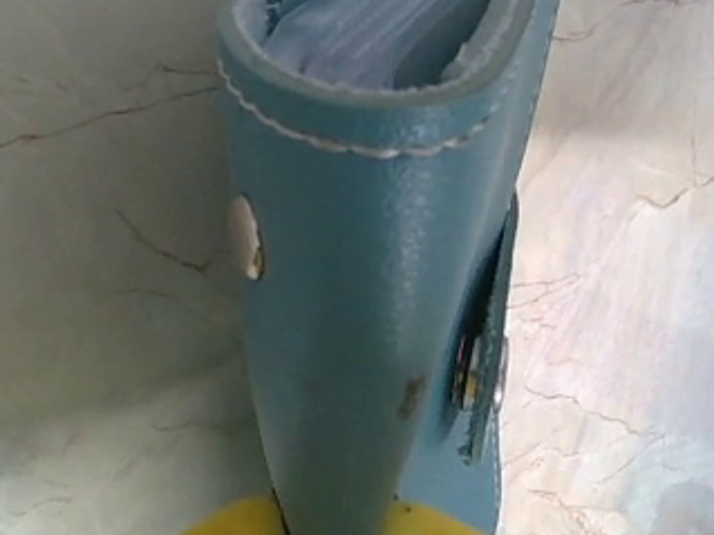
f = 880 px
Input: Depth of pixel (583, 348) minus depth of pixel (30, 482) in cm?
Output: 10.7
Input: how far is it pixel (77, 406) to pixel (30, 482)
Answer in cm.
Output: 1.0
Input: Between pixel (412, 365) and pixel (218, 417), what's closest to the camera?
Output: pixel (412, 365)
